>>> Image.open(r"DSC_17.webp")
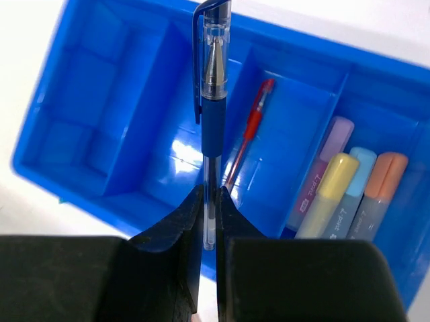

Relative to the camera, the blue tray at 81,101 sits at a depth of 286 mm.
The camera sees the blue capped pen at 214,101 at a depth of 109 mm.
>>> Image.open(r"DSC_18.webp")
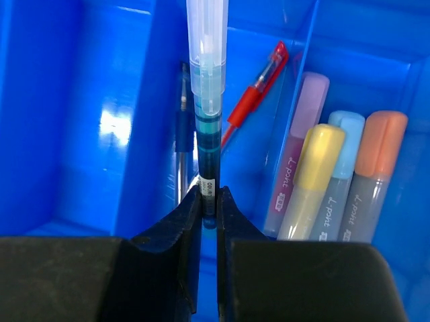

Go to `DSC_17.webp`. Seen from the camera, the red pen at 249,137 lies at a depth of 273 mm.
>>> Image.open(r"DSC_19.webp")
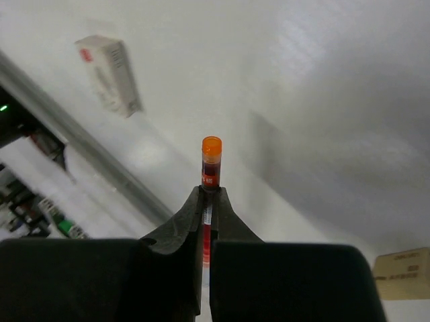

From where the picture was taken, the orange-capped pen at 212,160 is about 125 mm away.
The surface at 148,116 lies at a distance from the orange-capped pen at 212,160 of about 105 mm.
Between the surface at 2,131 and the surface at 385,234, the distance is 461 mm.
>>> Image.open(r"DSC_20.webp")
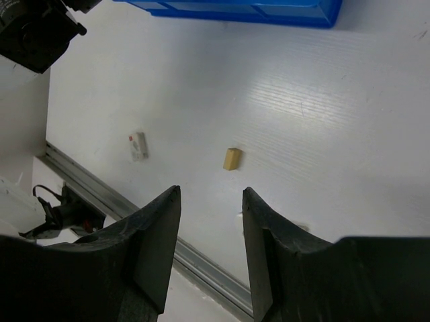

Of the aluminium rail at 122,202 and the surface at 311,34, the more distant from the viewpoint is the aluminium rail at 122,202.
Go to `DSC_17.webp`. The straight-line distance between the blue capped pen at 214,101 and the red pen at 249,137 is 167 mm.
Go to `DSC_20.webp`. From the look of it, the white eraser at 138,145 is 523 mm from the camera.
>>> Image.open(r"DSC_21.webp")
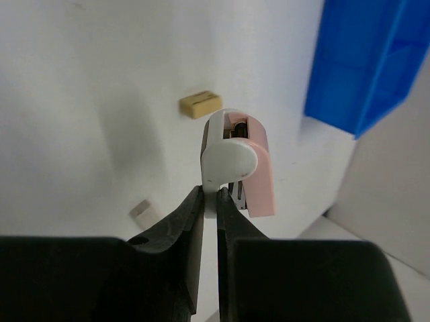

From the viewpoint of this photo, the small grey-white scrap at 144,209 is 253 mm away.
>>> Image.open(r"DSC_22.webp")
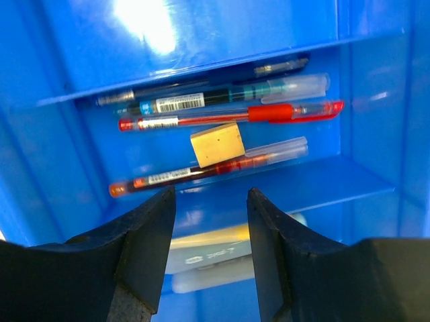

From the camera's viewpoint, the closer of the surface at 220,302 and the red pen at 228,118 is the red pen at 228,118.
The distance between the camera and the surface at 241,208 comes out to 162 mm.
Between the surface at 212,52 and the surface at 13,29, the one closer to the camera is the surface at 13,29.
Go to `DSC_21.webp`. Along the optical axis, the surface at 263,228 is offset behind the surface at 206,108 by 264 mm.
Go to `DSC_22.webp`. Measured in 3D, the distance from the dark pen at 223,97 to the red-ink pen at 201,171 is 52 mm.
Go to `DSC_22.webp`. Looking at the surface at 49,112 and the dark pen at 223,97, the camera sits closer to the surface at 49,112.
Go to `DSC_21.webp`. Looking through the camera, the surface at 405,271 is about 666 mm away.
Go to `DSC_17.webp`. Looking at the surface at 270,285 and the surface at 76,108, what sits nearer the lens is the surface at 270,285.
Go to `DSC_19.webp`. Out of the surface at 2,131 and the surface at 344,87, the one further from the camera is the surface at 2,131.
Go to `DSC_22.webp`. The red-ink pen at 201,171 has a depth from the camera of 183 mm.
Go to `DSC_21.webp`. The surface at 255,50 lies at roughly 272 mm from the camera.
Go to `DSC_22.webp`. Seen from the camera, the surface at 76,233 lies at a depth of 145 mm.
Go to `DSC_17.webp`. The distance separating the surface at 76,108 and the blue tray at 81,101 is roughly 10 mm.
